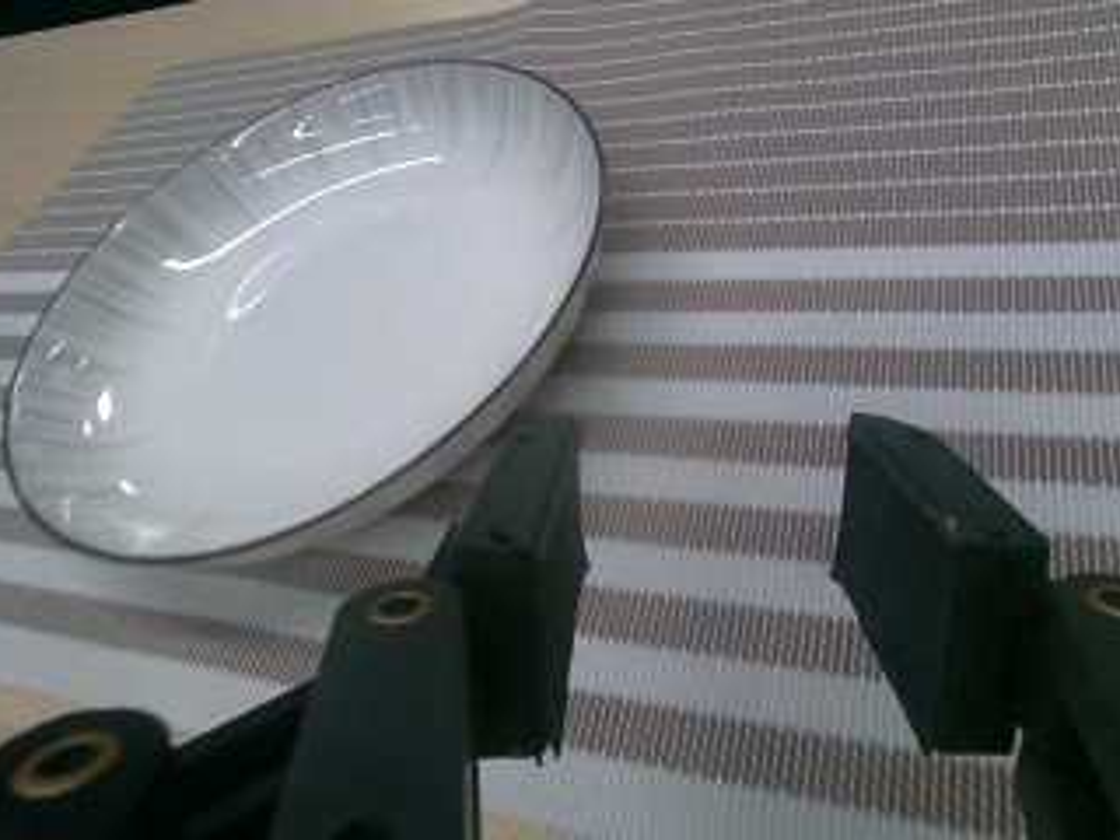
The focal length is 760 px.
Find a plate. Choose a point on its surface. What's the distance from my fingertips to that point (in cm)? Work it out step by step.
Where the fingertips would meet: pixel (702, 479), depth ≈ 11.2 cm
Plate: pixel (306, 323), depth ≈ 25.2 cm
Forward = object depth - fingertip depth = 25.2 - 11.2 = 14.0 cm
Right of the fingertips ≈ -12.0 cm
Down from the fingertips ≈ -4.1 cm
Total distance = √(forward² + right² + down²) = √(14.0² + (-12.0)² + (-4.1)²) = 18.9 cm
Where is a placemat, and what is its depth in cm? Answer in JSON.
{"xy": [897, 236], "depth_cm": 20.4}
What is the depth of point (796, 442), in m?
0.179
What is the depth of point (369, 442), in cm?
21.5
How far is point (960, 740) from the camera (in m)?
0.076
